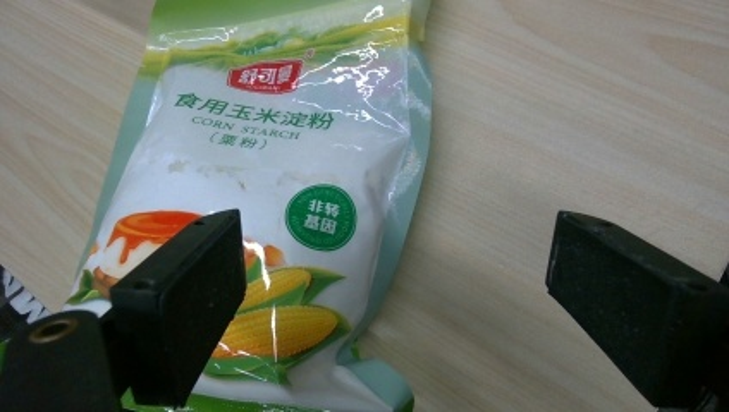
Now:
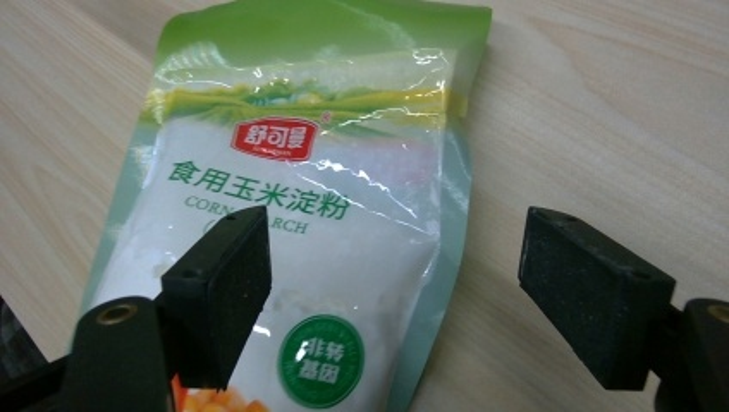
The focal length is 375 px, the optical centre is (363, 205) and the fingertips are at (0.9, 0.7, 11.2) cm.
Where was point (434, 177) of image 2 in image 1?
[401, 91]
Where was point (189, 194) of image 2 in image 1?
[195, 115]
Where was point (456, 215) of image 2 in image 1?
[420, 121]
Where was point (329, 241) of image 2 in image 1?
[319, 142]
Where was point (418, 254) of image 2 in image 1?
[394, 145]
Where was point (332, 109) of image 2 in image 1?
[314, 46]
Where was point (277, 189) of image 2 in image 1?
[271, 112]
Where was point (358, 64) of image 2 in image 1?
[334, 9]
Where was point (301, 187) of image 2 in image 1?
[291, 110]
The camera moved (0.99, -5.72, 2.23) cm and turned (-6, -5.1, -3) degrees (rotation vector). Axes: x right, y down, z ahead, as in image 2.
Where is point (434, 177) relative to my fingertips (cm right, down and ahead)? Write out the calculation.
In image 1: (401, 91)
Lens distortion: small
With the camera's turn undone = (401, 91) rotated by (6, 5.1, 3) degrees = (445, 48)
Parallax in y = 48 - 177 = -129 px
Pixels from centre = 48 - 205 = -157 px
Depth = (focal length · move down - pixels from centre · move ahead) / parallax = (375 · (-5.72) - (-157) · 2.23) / (-129) = (-2145 - (-350.11)) / (-129) = -1794.89 / (-129) = 13.9 cm
Right of the camera = (x - centre x) · depth / focal length = (434 - 363) · 13.9 / 375 = 2.6 cm
Down from the camera = (y - centre y) · depth / focal length = (177 - 205) · 13.9 / 375 = -1.0 cm
From the fingertips = (right, down, depth) - fingertips = (2.6, -1.0, 13.9) - (0.9, 0.7, 11.2) = (1.7, -1.7, 2.7) cm
Between the fingers? no
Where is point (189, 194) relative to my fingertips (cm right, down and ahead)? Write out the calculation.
In image 1: (195, 115)
Lens distortion: small
With the camera's turn undone = (195, 115) rotated by (6, 5.1, 3) degrees = (235, 68)
Parallax in y = 68 - 194 = -126 px
Pixels from centre = 68 - 205 = -137 px
Depth = (focal length · move down - pixels from centre · move ahead) / parallax = (375 · (-5.72) - (-137) · 2.23) / (-126) = (-2145 - (-305.51)) / (-126) = -1839.49 / (-126) = 14.6 cm
Right of the camera = (x - centre x) · depth / focal length = (189 - 363) · 14.6 / 375 = -6.8 cm
Down from the camera = (y - centre y) · depth / focal length = (194 - 205) · 14.6 / 375 = -0.4 cm
From the fingertips = (right, down, depth) - fingertips = (-6.8, -0.4, 14.6) - (0.9, 0.7, 11.2) = (-7.7, -1.1, 3.4) cm
Between the fingers? no
